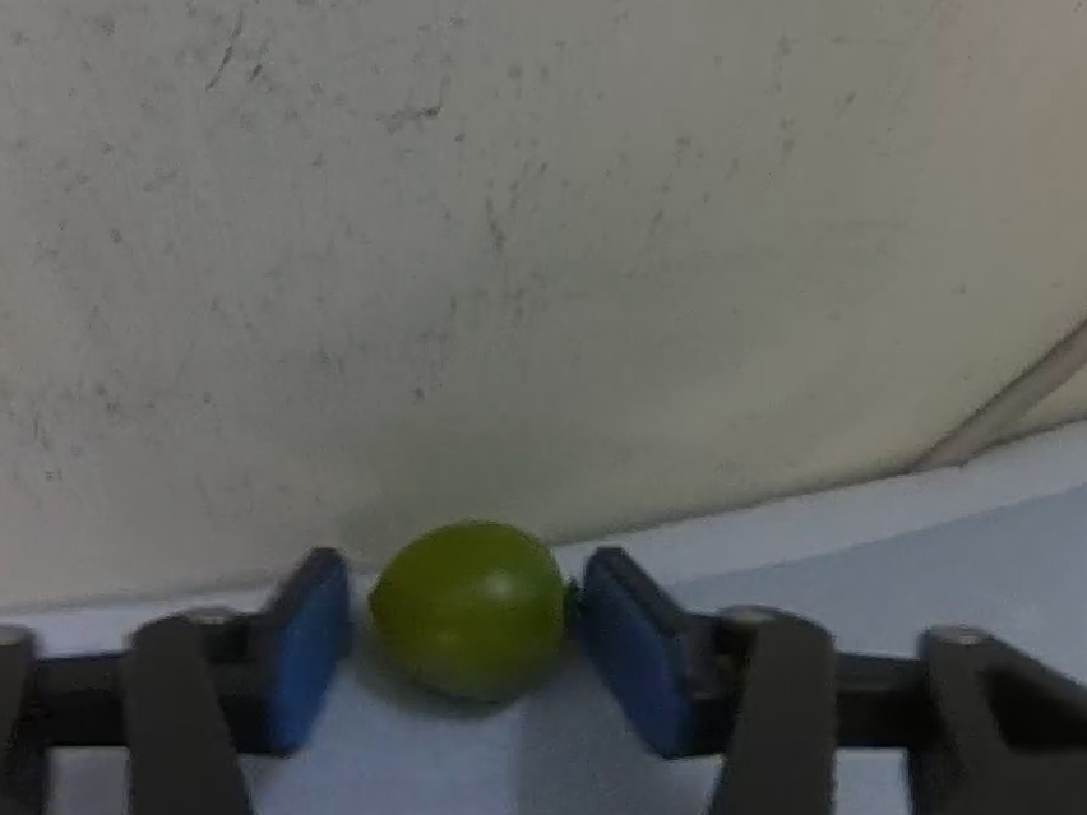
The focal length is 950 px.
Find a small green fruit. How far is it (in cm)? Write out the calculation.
Location: (468, 605)
Edge pixels: (390, 655), (558, 571)
Size in pixels = sqrt((558 - 390)^2 + (655 - 571)^2) = 188 px
Physical size ≈ 2.8 cm
Depth = focal length * physical size / size in pixels = 950 * 2.8 / 188 = 14.1 cm
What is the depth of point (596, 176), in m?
0.115
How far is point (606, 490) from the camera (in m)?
0.162
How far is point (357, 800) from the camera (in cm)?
12.9
